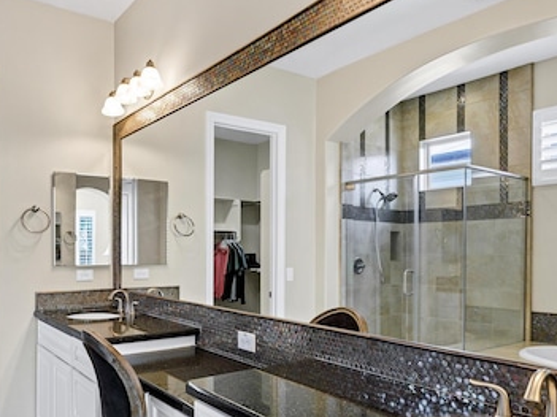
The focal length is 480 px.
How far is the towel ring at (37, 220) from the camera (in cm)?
317.0
